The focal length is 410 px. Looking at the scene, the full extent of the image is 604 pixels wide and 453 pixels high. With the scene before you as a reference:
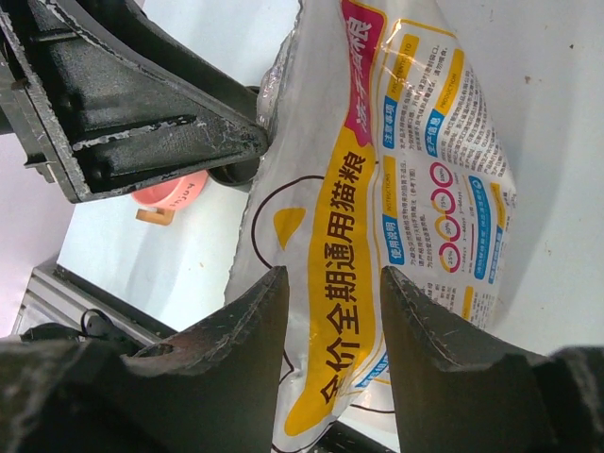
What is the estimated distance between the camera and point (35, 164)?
0.598ft

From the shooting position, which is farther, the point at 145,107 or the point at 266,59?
the point at 266,59

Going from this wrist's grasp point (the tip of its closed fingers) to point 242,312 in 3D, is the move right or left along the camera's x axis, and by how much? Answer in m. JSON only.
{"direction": "left", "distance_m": 0.026}

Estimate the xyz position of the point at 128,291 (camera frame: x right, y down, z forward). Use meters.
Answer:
(-0.266, 0.100, 0.649)

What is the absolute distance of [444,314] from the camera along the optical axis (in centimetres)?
9.5

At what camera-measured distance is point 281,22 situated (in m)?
0.580

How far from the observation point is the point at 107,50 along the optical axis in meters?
0.160

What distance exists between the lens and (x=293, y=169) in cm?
19.9

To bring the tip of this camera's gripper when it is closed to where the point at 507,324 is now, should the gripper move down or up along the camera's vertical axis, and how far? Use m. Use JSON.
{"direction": "down", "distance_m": 0.073}

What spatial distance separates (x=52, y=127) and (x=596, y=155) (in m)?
0.405

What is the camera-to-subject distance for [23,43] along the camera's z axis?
153 mm

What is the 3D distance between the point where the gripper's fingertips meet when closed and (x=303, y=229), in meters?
0.060

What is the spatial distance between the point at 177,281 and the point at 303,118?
0.456 m

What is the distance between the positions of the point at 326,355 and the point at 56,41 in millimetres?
171

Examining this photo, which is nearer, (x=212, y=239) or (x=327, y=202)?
(x=327, y=202)

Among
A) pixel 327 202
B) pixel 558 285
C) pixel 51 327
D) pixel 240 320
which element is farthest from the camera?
pixel 51 327

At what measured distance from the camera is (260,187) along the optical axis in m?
0.195

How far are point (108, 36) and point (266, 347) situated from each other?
137mm

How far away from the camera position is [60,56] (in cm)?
16.3

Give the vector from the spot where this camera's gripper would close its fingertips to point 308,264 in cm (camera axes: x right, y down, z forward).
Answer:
(-0.9, 0.1, 5.7)

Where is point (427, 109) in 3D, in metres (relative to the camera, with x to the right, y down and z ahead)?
(0.081, -0.076, 0.255)

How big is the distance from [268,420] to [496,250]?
21.5 cm

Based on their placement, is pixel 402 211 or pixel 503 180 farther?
pixel 503 180

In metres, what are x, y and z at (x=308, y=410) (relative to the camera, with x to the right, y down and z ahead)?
(0.003, 0.085, 0.187)

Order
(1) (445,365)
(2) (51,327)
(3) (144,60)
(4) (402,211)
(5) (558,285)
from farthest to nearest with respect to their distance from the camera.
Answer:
(2) (51,327)
(5) (558,285)
(4) (402,211)
(3) (144,60)
(1) (445,365)

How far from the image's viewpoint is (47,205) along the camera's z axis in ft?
2.566

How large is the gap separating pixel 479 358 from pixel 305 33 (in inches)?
6.90
